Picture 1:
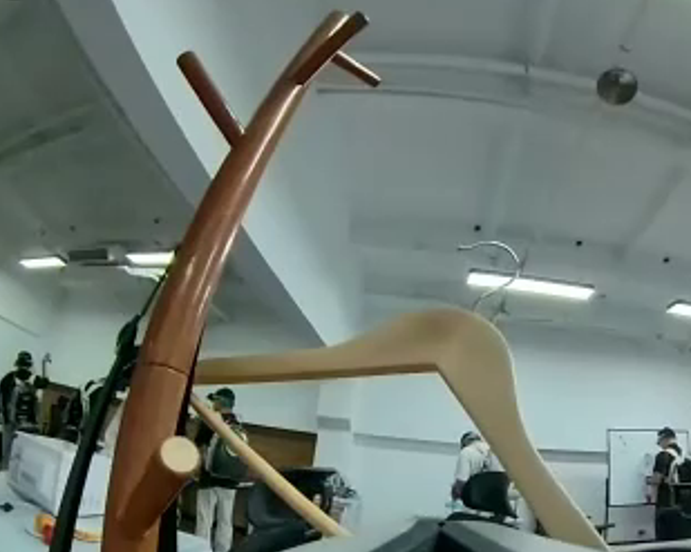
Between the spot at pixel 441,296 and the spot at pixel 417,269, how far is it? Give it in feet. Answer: Around 1.6 feet, point to point.
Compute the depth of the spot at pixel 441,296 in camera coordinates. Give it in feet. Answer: Roughly 12.7 feet.
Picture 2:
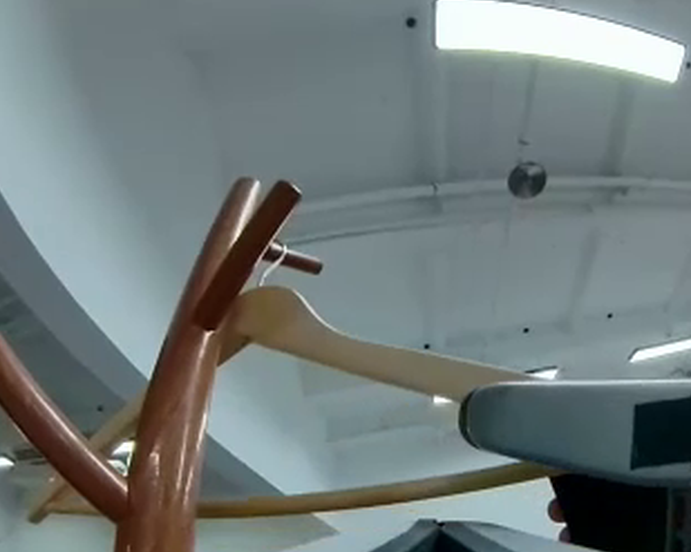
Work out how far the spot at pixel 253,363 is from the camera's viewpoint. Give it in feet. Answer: Roughly 7.3 feet from the viewpoint.
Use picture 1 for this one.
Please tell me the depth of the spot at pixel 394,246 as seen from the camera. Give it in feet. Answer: The camera is 11.0 feet from the spot at pixel 394,246.
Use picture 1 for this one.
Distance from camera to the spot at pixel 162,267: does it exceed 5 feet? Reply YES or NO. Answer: YES
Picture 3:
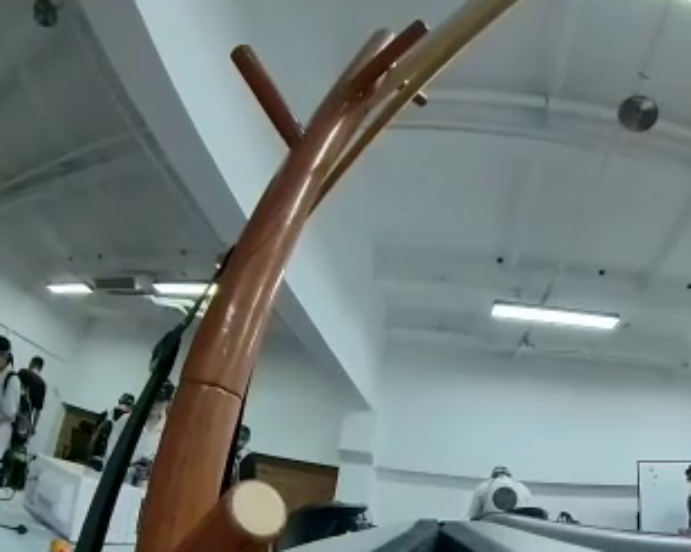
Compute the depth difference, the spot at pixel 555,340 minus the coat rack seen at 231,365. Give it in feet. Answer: The spot at pixel 555,340 is 10.3 feet farther back.
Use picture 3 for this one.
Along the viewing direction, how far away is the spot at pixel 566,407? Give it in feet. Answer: About 10.0 feet from the camera.
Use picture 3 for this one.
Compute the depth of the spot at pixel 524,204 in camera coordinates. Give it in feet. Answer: Looks like 8.2 feet.
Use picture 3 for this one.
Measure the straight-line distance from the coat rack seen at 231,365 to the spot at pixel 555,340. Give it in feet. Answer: Around 13.2 feet.
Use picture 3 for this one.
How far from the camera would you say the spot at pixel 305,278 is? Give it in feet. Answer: 6.8 feet.
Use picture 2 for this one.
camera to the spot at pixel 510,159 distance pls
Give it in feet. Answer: Looks like 6.9 feet.
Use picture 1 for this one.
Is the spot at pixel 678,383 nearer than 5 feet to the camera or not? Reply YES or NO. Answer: NO
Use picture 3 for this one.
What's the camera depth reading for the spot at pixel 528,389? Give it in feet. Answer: Close to 10.9 feet.
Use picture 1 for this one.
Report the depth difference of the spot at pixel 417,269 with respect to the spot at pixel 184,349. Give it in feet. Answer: 11.5 feet more distance.
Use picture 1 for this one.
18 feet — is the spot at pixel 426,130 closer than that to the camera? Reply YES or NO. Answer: YES
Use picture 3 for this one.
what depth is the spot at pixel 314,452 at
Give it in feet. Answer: Close to 12.3 feet.
